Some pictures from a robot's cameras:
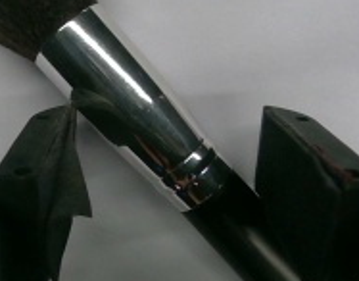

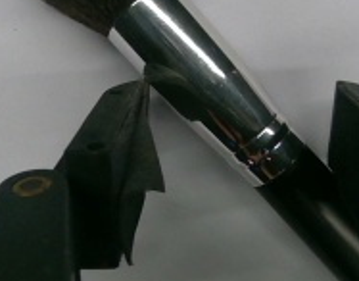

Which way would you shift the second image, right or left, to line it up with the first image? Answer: Left.
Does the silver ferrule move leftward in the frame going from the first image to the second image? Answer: No.
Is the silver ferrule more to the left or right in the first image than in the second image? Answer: Left.
